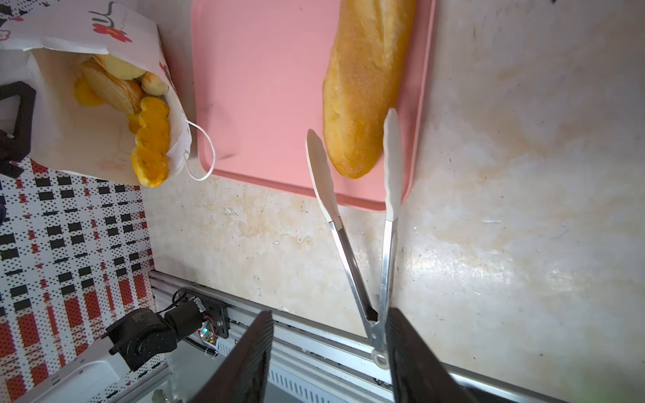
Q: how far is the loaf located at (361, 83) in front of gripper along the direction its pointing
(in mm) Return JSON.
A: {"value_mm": 141}
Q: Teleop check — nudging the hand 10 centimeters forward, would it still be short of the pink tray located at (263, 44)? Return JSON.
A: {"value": true}
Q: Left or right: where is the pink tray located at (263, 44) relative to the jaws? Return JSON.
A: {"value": "left"}
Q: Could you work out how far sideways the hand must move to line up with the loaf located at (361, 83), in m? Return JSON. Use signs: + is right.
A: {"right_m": 0.031}
